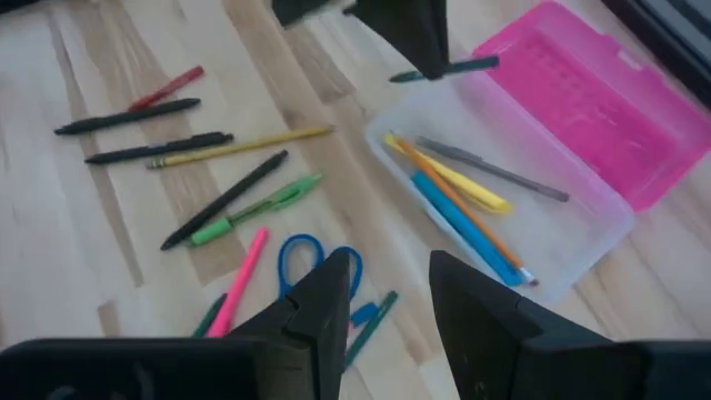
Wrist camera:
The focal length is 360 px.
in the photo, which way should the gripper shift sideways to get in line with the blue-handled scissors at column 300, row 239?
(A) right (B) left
B
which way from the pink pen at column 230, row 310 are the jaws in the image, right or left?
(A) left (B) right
B
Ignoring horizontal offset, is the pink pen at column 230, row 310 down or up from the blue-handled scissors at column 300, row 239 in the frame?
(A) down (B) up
A
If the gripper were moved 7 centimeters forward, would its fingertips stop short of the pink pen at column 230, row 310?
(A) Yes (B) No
A
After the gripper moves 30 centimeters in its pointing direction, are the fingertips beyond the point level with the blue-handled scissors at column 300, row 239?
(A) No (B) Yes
B
